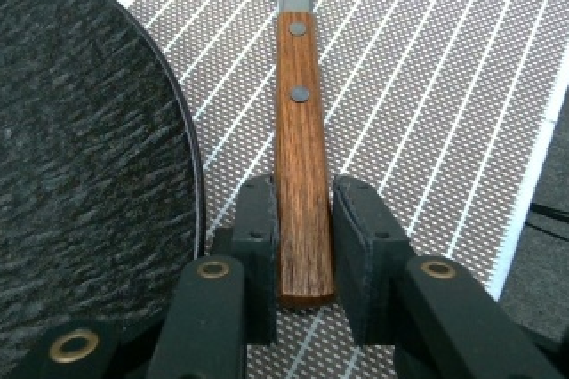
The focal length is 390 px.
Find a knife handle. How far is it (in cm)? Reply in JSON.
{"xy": [306, 269], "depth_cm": 8.7}
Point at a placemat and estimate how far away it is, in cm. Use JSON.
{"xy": [448, 47], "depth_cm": 14.1}
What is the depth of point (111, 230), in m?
0.10
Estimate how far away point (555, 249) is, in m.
0.75
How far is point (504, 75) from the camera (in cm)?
13.6
